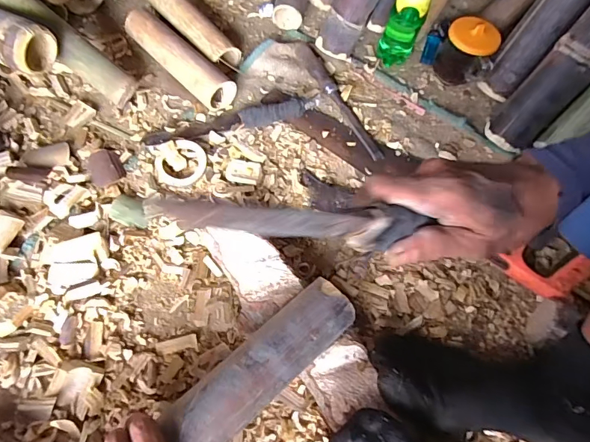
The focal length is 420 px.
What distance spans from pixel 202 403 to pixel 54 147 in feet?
1.378

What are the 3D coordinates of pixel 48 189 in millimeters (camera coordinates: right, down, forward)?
(-344, -44, 550)

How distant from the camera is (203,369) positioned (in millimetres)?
485

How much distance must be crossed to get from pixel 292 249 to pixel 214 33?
36.7 cm

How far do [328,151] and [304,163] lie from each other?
0.043 metres

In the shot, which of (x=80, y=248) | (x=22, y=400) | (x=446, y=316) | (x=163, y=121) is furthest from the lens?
(x=163, y=121)

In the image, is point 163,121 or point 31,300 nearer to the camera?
point 31,300

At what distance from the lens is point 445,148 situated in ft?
2.203

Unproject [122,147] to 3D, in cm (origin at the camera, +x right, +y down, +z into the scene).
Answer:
(-26.2, -11.2, 60.3)

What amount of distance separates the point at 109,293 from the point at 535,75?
0.639 m

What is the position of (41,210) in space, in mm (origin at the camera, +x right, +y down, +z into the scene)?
(-343, -14, 535)

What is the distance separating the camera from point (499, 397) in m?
0.448

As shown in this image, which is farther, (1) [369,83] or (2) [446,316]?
(1) [369,83]

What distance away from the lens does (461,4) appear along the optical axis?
821 millimetres

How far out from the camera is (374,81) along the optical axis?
71.0cm

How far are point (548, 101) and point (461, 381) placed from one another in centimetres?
40.2

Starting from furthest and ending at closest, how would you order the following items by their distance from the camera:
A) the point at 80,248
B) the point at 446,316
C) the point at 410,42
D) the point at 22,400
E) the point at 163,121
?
the point at 410,42
the point at 163,121
the point at 446,316
the point at 80,248
the point at 22,400

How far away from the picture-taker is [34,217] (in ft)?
1.745

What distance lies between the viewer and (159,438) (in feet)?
1.186

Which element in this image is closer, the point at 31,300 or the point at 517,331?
the point at 31,300

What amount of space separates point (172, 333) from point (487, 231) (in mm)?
367

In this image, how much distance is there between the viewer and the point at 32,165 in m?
0.560

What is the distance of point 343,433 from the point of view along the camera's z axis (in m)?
0.426
